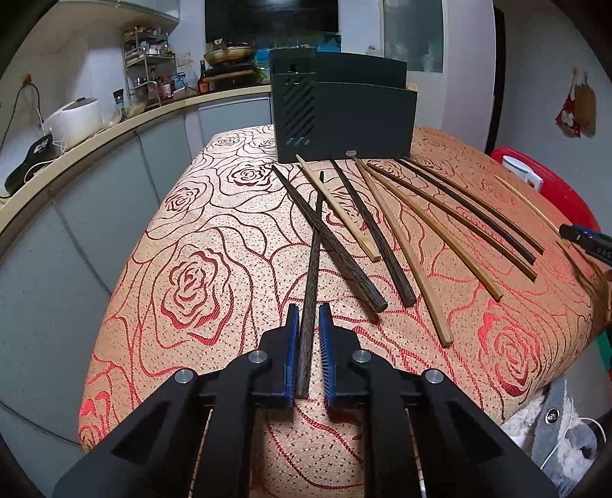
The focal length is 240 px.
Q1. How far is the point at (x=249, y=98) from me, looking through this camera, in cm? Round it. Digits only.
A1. 93

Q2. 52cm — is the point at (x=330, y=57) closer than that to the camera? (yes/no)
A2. yes

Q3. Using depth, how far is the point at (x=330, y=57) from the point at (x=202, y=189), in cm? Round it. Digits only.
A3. 26

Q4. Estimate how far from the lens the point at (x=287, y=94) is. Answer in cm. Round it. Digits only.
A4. 25

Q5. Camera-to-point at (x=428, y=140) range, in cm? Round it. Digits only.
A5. 45

